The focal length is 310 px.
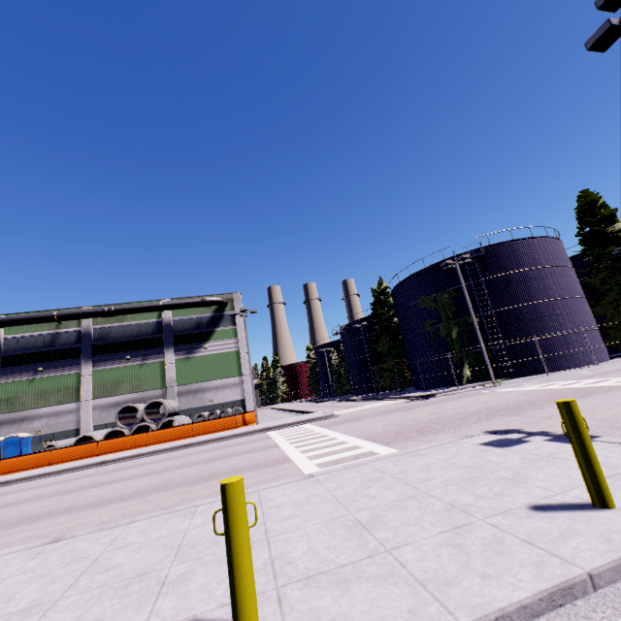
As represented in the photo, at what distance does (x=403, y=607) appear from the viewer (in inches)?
101

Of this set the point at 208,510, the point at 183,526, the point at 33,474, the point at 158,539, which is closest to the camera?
the point at 158,539

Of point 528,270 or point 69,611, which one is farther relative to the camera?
point 528,270

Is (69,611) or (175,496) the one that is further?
(175,496)

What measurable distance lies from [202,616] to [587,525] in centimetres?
399

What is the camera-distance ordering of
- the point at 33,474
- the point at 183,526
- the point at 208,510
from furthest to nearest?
the point at 33,474, the point at 208,510, the point at 183,526

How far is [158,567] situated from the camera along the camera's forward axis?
406cm

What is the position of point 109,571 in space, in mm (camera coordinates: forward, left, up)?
(4203, 2725, -3527)

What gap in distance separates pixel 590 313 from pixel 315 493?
3539cm

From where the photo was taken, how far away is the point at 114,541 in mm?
5242

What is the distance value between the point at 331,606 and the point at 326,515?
205 centimetres

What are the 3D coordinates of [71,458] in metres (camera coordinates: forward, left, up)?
(22.44, 17.28, -10.69)

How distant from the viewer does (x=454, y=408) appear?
16156 mm

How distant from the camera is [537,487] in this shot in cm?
437

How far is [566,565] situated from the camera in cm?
272

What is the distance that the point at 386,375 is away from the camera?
136ft

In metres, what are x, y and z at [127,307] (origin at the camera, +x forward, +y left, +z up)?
(33.31, 19.62, 0.36)

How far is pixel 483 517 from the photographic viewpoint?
381 cm

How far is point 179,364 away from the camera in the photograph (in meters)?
34.4

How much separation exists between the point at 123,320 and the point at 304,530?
3652 centimetres

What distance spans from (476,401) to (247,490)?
15.0m

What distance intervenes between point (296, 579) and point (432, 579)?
1.36 metres
